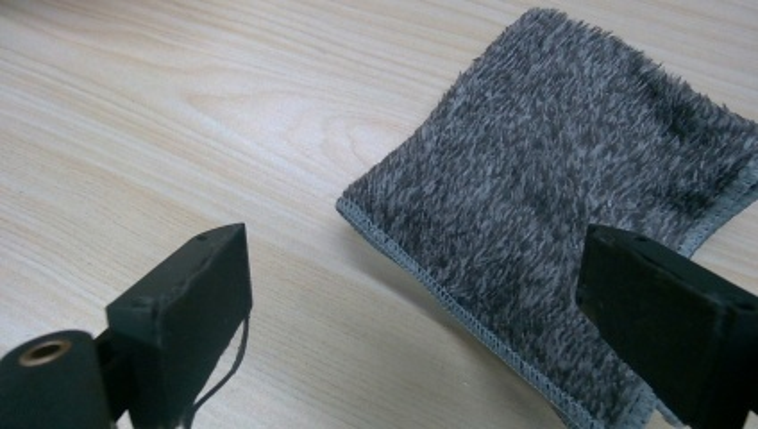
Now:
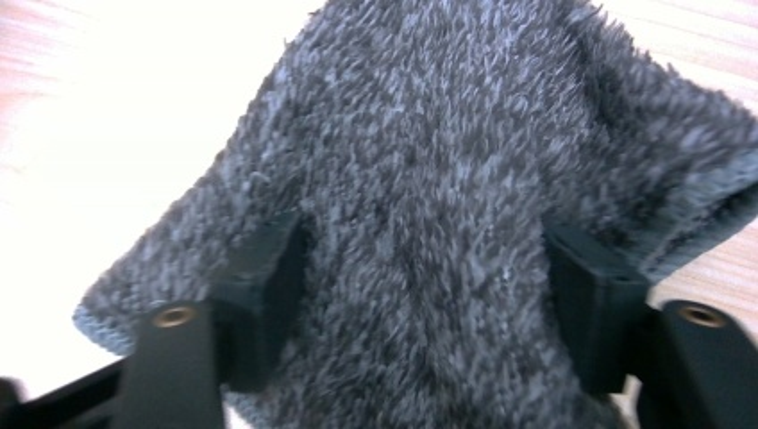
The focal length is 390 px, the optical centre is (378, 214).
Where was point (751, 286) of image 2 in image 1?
[752, 251]
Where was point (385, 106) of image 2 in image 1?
[518, 114]
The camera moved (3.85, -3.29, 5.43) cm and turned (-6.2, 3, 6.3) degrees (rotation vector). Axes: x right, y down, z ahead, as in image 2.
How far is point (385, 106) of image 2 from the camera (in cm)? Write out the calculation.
In image 1: (518, 114)
Lens distortion: small
Corrected for the turn = (518, 114) rotated by (6.2, -3, -6.3) degrees = (486, 56)
Disparity in x = 486 - 385 = 101 px
Pixels from centre = 486 - 378 = 108 px
Depth = (focal length * move right - pixels from centre * move ahead) / disparity = (390 * 3.85 - 108 * 5.43) / 101 = (1501.5 - 586.44) / 101 = 915.06 / 101 = 9.1 cm
